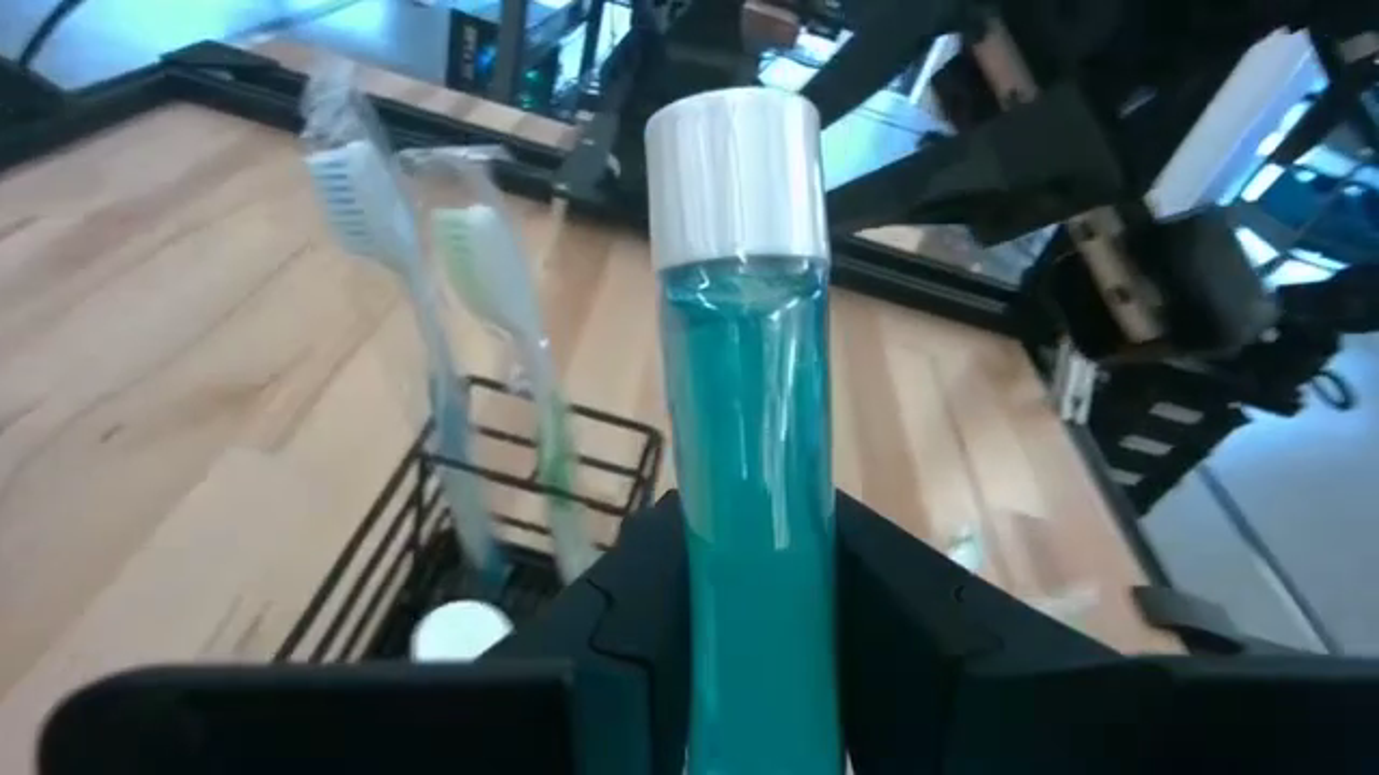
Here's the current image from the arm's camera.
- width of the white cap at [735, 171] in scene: 2.2 cm
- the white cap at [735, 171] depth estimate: 8.2 cm
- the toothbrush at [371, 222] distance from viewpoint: 16.0 cm
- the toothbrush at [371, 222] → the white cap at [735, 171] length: 11.2 cm
